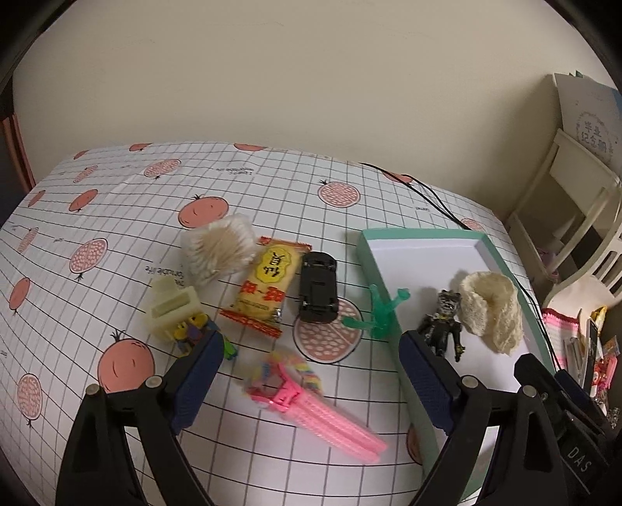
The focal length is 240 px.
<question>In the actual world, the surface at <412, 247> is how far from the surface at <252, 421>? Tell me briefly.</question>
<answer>approx 27.0 cm</answer>
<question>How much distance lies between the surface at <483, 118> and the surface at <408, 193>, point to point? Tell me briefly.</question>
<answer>Estimated: 25.4 cm.</answer>
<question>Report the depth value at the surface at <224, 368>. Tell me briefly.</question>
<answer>Roughly 17.9 cm from the viewpoint.</answer>
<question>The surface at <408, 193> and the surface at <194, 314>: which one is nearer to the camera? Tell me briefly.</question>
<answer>Closer: the surface at <194, 314></answer>
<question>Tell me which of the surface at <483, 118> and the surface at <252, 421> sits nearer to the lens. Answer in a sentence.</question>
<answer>The surface at <252, 421> sits closer.</answer>
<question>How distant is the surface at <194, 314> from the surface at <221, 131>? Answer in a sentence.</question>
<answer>It comes to 42.7 cm.</answer>
